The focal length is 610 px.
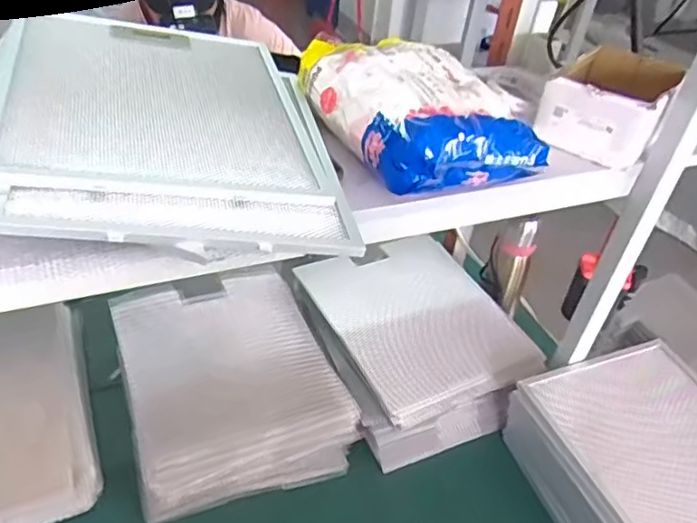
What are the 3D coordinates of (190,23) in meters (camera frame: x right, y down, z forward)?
(-0.297, -0.447, 1.149)

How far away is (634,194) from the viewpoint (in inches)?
29.39

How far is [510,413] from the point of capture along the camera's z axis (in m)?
0.885

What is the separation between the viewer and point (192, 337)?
2.832 feet

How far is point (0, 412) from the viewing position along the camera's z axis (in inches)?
31.08

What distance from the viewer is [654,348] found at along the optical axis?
95.5 centimetres

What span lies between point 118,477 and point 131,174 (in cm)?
51.5

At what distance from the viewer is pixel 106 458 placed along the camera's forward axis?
0.855m

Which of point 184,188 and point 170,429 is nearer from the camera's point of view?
point 184,188

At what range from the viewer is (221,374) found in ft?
2.662

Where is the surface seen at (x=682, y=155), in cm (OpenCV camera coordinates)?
(37.9, -12.1, 69.3)

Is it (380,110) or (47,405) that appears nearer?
(380,110)

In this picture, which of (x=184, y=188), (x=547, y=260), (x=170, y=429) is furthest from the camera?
(x=547, y=260)

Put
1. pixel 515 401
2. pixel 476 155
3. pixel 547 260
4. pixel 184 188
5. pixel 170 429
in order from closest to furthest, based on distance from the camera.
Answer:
pixel 184 188 < pixel 476 155 < pixel 170 429 < pixel 515 401 < pixel 547 260

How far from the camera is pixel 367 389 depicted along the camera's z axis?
935 mm

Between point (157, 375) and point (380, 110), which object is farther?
point (157, 375)

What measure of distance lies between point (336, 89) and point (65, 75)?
264 millimetres

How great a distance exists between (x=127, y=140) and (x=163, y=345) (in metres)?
0.389

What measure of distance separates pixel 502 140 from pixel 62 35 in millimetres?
457

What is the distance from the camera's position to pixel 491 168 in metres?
0.596

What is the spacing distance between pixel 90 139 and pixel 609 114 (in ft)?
1.758

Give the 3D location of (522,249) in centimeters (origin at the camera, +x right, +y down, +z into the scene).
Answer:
(28.9, -2.0, 101.3)

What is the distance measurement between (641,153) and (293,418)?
54.7 cm
